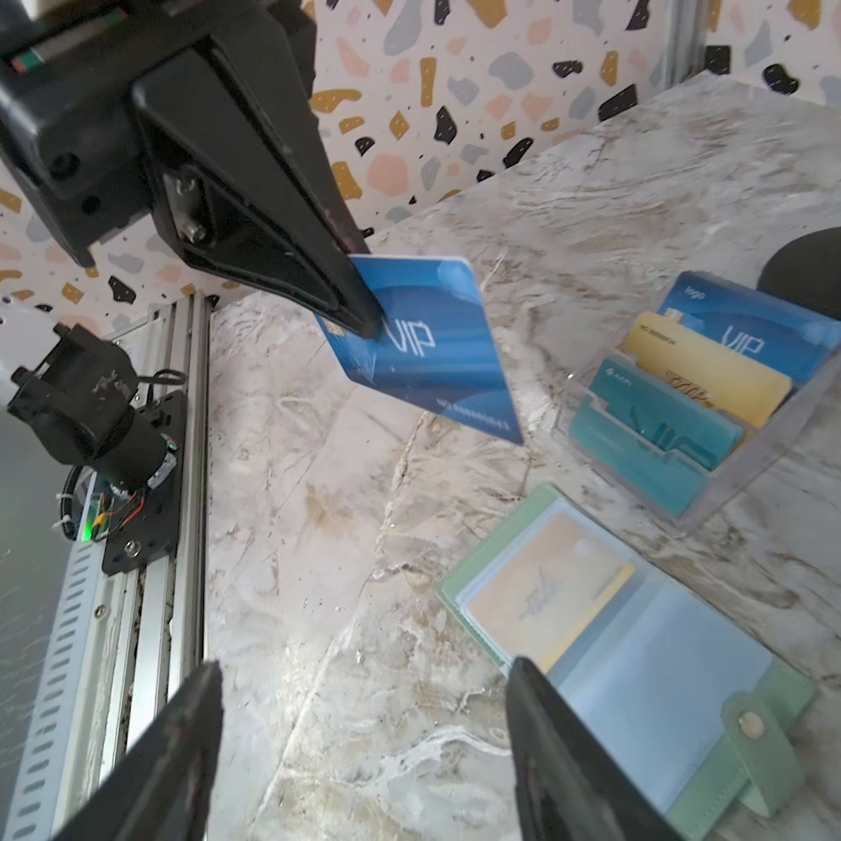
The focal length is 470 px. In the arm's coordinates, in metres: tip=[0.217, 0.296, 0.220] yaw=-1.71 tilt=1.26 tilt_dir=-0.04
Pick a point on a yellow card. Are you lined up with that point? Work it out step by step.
Yellow card: pixel (689, 360)
Where the gripper would land if lowered straight down: (485, 816)
Gap right in the picture ≈ 0.170 m
Gap up in the picture ≈ 0.193 m
Picture right, in the arm's axes = (cos(yaw), sin(yaw)) = (cos(-1.71), sin(-1.71)) = (-0.139, -0.990)
Picture up, in the arm's axes = (-sin(yaw), cos(yaw)) = (0.990, -0.139)
Move = gap right × picture right + gap up × picture up = 0.170 × (-0.139, -0.990) + 0.193 × (0.990, -0.139) = (0.167, -0.195) m
Target = tip + move = (0.217, 0.296) + (0.167, -0.195) = (0.384, 0.101) m
Distance to move = √(0.167² + (-0.195)²) = 0.257 m
Lined up (within 0.02 m)? 0.257 ≥ 0.02, so no
